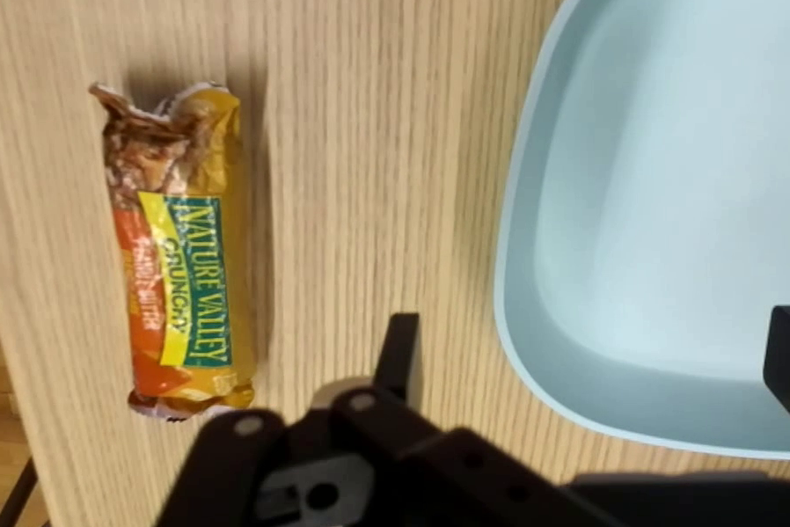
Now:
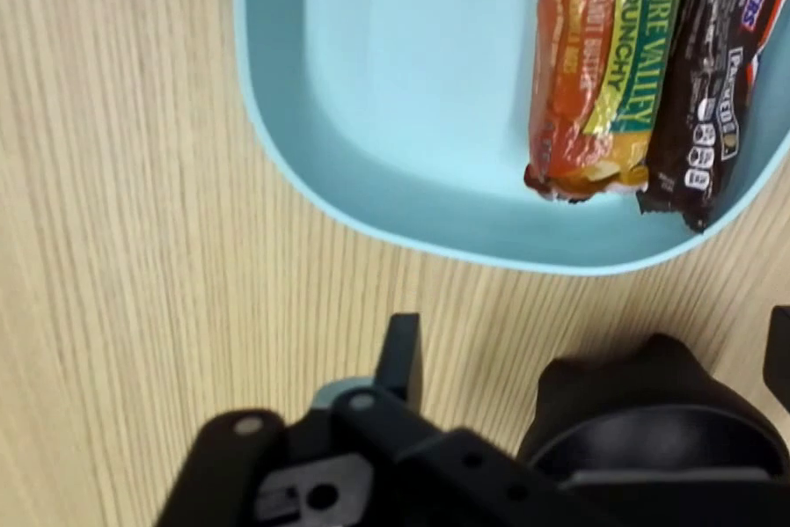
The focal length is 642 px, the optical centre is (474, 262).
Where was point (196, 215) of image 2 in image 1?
hidden
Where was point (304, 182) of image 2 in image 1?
[540, 386]
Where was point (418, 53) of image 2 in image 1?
[639, 253]
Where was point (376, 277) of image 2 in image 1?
[576, 456]
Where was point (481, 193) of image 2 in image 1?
[692, 375]
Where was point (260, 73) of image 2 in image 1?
[509, 291]
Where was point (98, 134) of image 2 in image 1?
[325, 340]
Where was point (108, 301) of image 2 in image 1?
hidden
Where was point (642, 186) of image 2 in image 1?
out of view
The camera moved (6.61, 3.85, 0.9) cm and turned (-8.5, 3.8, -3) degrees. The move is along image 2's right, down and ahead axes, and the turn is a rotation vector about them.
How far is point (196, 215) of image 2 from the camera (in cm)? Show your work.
Match in image 1: hidden, so can't triangulate
Depth ≈ 26.6 cm
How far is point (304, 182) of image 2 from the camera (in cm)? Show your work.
Match in image 1: (540, 386)
Lens distortion: small
With the camera's turn undone = (540, 386) rotated by (8.5, -3.8, 3) degrees = (492, 291)
Parallax in x = 492 - 304 = 188 px
Pixels from centre = 492 - 474 = 18 px
Depth = (focal length * move right - pixels from centre * move ahead) / parallax = (642 * 6.61 - 18 * 0.9) / 188 = (4243.62 - 16.2) / 188 = 4227.42 / 188 = 22.5 cm
